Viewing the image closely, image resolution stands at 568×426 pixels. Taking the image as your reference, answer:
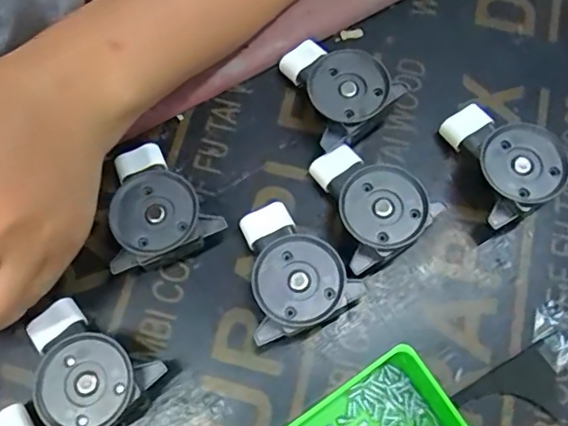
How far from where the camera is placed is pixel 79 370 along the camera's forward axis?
246 millimetres

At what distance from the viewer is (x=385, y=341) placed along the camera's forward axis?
10.81 inches

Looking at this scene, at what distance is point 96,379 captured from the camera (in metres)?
0.245

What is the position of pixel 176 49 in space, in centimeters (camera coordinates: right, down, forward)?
(-5.7, -8.7, 29.3)

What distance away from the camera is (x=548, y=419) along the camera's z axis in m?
0.264

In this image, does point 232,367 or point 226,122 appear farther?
point 226,122

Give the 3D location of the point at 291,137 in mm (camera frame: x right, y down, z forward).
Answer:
(4, -42, 309)

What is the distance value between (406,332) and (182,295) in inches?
4.52

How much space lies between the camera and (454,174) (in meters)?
0.306

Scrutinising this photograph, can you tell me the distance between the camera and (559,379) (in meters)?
0.269

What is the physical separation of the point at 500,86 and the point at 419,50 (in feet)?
0.169

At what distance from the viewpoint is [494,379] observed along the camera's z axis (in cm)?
27.0

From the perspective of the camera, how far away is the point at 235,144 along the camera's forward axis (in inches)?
12.23

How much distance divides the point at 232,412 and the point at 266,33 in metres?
0.208

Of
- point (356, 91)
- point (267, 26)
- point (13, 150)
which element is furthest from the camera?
point (267, 26)

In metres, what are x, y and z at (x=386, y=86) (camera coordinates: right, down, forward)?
(0.053, -0.066, 0.287)

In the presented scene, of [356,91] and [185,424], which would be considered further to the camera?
[356,91]

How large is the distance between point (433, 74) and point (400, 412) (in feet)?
0.625

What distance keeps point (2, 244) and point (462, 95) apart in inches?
9.84

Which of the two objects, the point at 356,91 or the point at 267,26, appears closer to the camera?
the point at 356,91

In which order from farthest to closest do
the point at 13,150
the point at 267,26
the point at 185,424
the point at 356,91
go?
the point at 267,26
the point at 356,91
the point at 185,424
the point at 13,150

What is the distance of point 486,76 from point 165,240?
206 millimetres

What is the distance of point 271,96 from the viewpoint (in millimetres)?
320
